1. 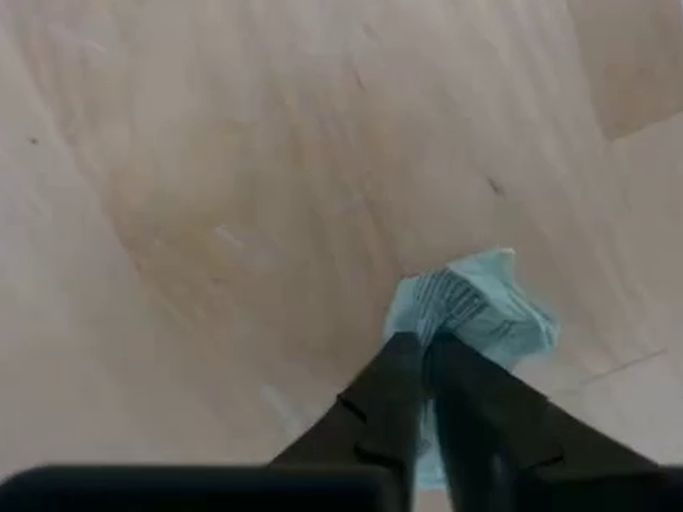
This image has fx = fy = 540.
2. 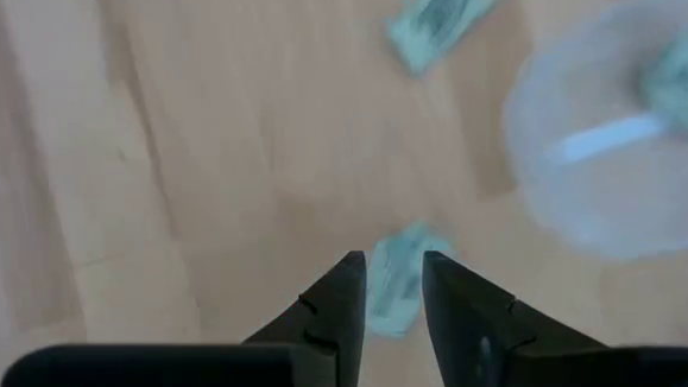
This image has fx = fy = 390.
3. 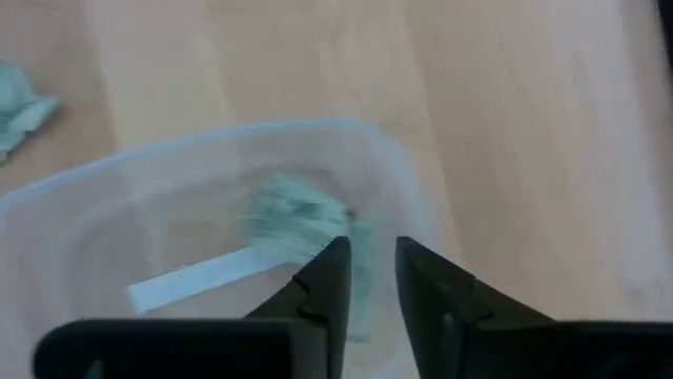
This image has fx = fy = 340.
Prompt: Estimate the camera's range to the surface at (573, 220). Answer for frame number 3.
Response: 18.3 cm

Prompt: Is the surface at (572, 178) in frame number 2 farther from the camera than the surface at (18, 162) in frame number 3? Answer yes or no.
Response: yes

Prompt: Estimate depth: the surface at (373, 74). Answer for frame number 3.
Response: 16.1 cm

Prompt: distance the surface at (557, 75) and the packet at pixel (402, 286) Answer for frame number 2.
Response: 12.7 cm

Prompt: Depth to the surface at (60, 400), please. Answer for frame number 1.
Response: 10.5 cm

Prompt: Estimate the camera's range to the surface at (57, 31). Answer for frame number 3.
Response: 13.4 cm

